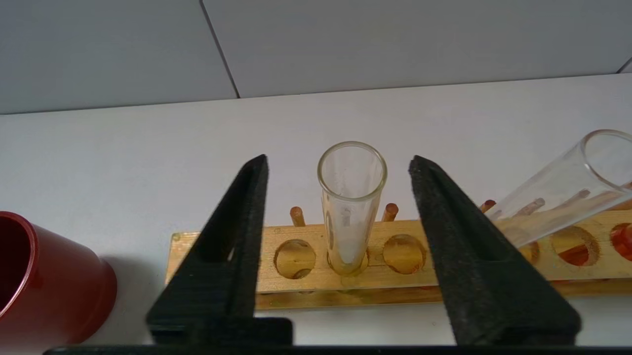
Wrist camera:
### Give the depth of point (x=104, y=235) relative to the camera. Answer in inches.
11.3 in.

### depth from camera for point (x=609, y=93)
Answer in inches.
I'd estimate 12.9 in.

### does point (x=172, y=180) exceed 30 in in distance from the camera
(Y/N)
N

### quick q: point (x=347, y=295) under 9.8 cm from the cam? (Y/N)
N

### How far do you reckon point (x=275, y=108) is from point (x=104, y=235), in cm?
I get 20.6 cm.

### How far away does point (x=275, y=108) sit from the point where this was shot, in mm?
That's 350 mm.

